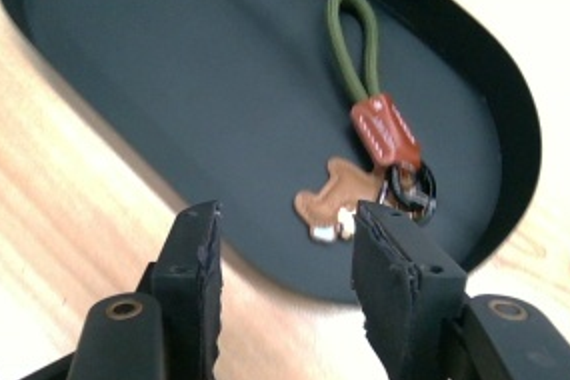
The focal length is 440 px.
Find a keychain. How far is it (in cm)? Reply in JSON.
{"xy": [397, 185], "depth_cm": 19.8}
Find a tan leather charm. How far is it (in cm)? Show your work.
Location: (389, 141)
Edges: (365, 100), (404, 167)
Size in the image = √((404 − 365)² + (167 − 100)²) = 78 px
True size ≈ 3.7 cm
Depth = focal length × true size / size in the image = 440 × 3.7 / 78 = 20.9 cm
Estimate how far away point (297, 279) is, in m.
0.20
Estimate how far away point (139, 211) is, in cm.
21.5
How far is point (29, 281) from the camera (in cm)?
20.9
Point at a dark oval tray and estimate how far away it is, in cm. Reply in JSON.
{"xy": [191, 53], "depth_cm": 23.3}
